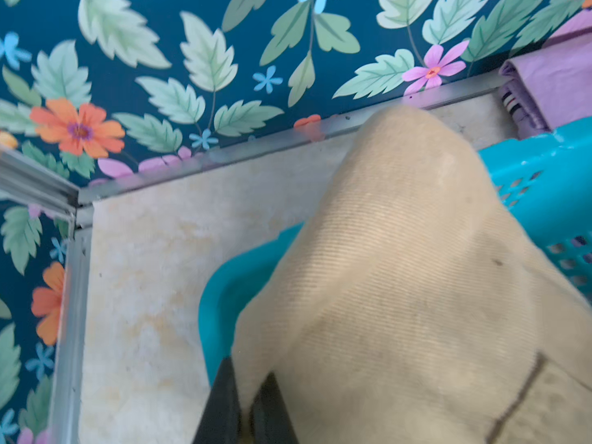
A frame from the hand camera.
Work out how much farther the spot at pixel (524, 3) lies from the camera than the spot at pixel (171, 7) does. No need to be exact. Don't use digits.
eight centimetres
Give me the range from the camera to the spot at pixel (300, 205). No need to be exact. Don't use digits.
twenty-nine centimetres
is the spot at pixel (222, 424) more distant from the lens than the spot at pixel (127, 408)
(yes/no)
no
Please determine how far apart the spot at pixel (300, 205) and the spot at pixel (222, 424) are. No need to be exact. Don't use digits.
twenty-four centimetres
